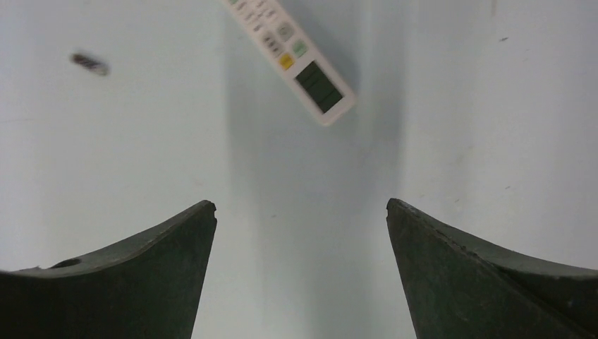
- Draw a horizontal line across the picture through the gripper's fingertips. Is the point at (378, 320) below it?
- yes
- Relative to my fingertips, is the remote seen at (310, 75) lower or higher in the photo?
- higher
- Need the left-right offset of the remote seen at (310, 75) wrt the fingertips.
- right 0.007 meters
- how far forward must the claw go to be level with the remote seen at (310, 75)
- 0.126 meters
